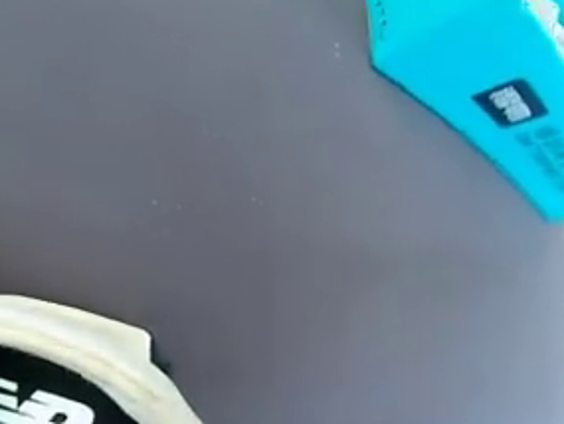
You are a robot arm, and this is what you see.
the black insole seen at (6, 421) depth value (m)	0.11
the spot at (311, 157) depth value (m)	0.26
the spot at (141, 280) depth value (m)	0.19
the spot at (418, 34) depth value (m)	0.28
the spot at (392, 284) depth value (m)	0.29
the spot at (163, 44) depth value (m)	0.22
